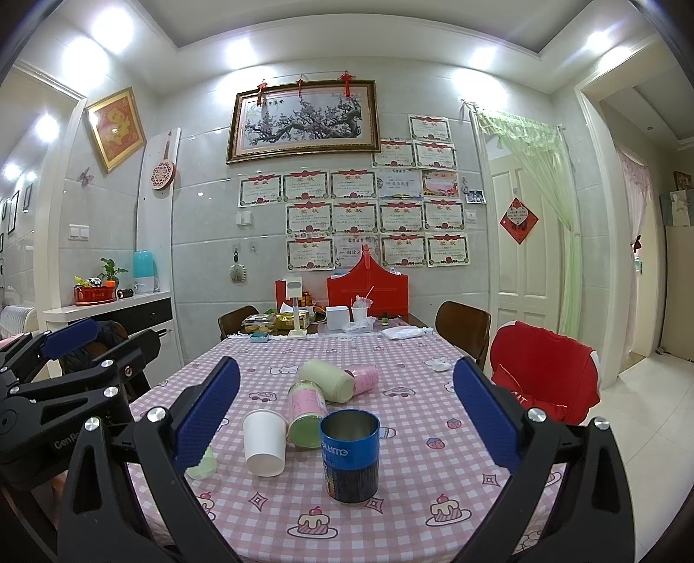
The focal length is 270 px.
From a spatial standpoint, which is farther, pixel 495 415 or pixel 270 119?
pixel 270 119

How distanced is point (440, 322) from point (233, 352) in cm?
91.5

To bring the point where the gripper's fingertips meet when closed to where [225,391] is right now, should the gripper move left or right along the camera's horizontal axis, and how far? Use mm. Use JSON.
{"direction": "left", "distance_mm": 50}

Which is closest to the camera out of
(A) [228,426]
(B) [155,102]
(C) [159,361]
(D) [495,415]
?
(D) [495,415]

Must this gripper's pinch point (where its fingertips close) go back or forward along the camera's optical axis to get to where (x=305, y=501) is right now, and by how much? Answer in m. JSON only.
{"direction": "forward", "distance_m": 0.117}

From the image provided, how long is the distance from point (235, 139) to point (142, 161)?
83.9 centimetres

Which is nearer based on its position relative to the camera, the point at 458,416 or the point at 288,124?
the point at 458,416

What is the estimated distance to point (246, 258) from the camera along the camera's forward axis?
1.537m

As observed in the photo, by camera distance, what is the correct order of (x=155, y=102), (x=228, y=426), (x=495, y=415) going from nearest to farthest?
(x=495, y=415)
(x=228, y=426)
(x=155, y=102)

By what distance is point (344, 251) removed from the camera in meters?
1.536

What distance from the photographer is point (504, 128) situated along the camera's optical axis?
1447mm

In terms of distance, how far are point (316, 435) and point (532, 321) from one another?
236.9 centimetres

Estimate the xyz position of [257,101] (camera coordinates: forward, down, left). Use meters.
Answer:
(1.459, -1.245, 0.600)

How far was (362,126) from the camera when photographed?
4.829ft

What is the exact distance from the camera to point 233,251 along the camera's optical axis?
1.534 meters

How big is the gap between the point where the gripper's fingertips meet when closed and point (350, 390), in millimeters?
421

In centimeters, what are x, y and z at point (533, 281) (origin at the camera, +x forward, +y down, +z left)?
(195.6, -1.2, -166.8)

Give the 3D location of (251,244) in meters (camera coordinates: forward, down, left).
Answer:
(1.532, -0.229, 0.564)

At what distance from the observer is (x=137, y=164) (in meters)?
1.415

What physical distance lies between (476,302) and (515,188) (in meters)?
1.324

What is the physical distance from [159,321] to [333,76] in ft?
6.576

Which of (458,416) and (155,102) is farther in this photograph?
(155,102)

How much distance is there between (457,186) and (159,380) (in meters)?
2.230

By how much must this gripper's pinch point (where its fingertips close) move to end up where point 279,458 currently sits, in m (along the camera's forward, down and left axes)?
(0.157, 0.192, 0.087)

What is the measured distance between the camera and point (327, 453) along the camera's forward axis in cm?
24.2

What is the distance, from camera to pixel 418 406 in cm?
47.5

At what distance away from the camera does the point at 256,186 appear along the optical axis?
4.951 ft
